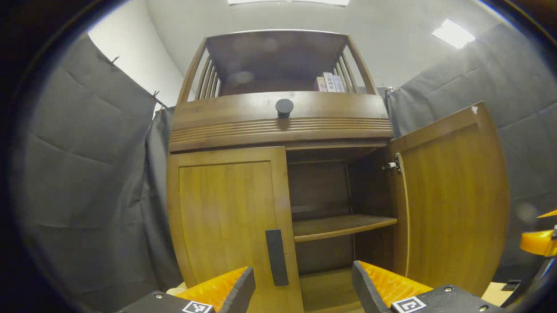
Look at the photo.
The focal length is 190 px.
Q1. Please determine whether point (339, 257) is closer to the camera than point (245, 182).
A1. No.

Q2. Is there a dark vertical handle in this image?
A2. Yes.

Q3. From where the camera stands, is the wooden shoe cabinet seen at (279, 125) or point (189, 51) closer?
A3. The wooden shoe cabinet seen at (279, 125).

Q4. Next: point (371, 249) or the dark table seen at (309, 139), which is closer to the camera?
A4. Not found.

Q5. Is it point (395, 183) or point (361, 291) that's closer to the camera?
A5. Point (361, 291).

